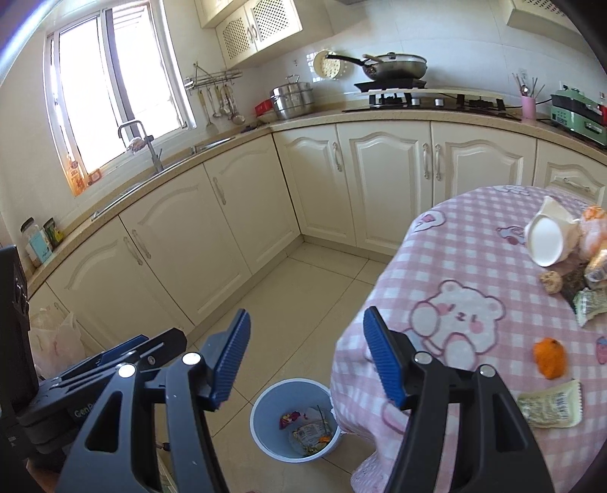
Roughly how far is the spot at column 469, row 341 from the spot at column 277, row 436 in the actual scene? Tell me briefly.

Estimated: 692 millimetres.

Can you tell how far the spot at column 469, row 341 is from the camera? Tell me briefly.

Roughly 132 millimetres from the viewpoint.

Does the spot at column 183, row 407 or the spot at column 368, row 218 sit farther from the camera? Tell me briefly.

The spot at column 368, row 218.

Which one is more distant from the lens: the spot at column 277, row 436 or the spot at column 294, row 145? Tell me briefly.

I think the spot at column 294, row 145.

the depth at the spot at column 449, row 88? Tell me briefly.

Roughly 835 millimetres from the viewpoint.

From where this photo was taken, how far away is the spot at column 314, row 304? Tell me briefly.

Approximately 1129 millimetres.

